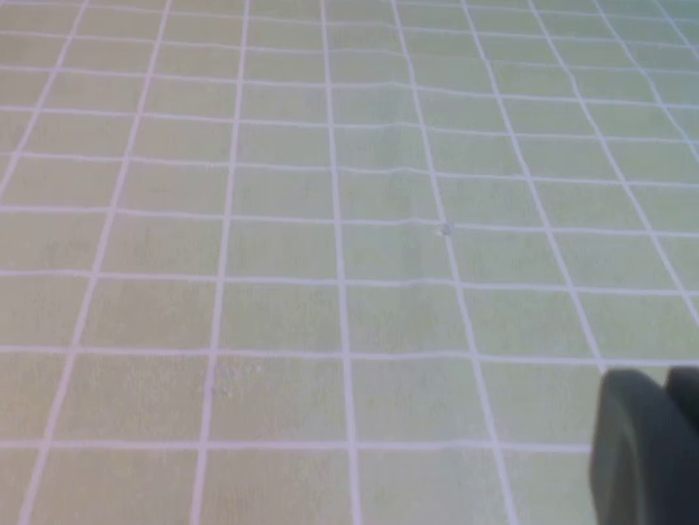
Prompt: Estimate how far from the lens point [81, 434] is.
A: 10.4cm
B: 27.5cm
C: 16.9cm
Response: B: 27.5cm

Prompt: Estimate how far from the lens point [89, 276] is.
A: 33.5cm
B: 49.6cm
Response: A: 33.5cm

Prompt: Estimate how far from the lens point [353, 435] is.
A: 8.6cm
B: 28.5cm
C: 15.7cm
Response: B: 28.5cm

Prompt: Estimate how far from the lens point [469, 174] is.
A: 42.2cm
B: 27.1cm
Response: A: 42.2cm

